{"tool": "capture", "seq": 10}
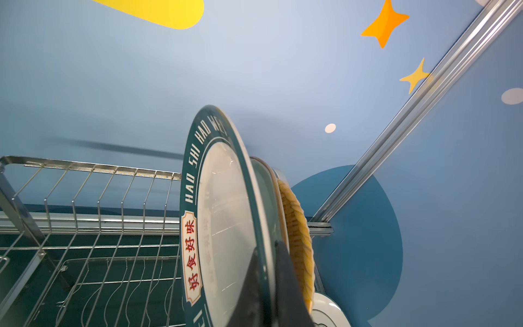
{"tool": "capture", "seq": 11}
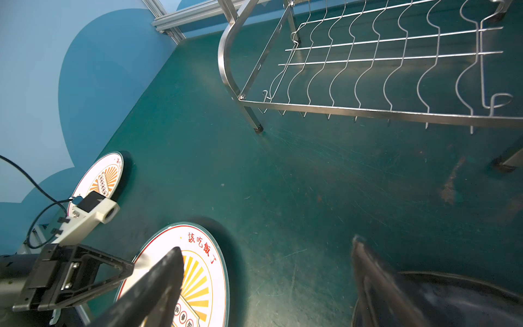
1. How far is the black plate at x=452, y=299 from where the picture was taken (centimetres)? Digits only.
16
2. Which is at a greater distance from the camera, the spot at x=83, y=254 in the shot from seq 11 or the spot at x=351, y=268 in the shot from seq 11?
spot at x=83, y=254 in the shot from seq 11
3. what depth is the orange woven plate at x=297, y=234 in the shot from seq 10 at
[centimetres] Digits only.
13
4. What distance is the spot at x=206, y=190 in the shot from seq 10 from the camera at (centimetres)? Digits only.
20
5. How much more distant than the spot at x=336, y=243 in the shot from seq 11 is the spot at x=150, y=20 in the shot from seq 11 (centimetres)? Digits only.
45
